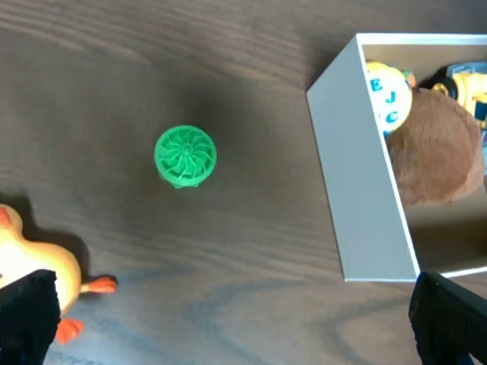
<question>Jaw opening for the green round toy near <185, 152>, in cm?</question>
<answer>5.1 centimetres</answer>
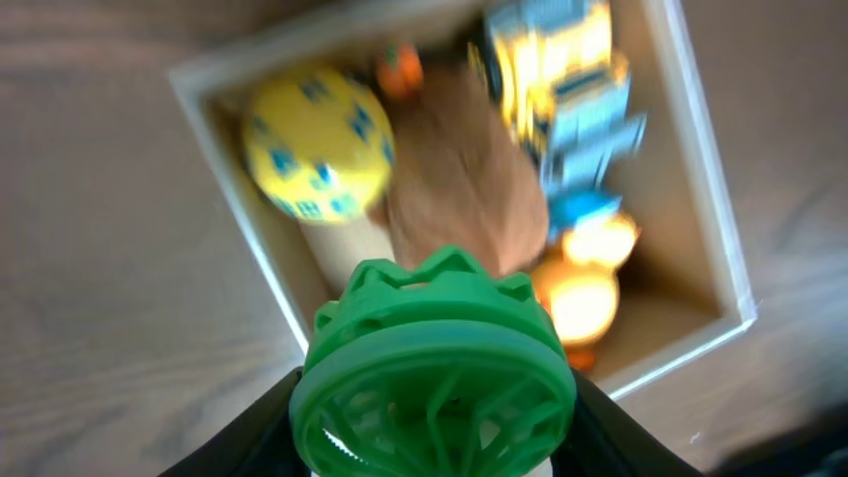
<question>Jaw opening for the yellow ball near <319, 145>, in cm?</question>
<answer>6.1 centimetres</answer>
